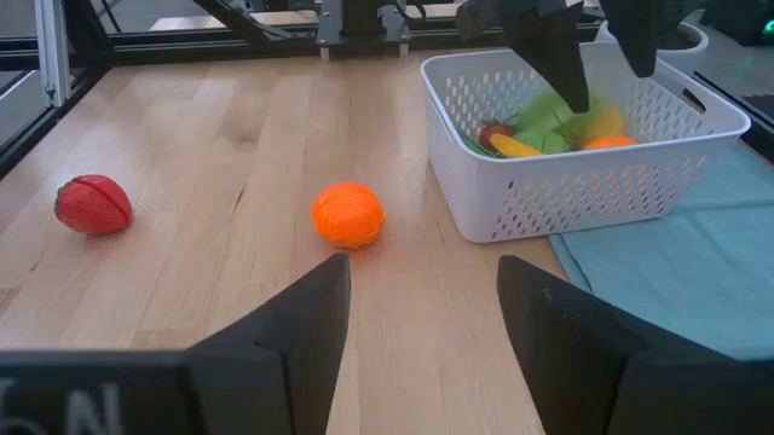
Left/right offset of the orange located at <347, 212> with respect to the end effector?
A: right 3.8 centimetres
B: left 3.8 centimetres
B
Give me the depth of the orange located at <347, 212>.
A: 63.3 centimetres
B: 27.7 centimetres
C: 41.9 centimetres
B
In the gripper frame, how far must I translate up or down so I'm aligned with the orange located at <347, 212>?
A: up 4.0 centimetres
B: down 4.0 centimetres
B
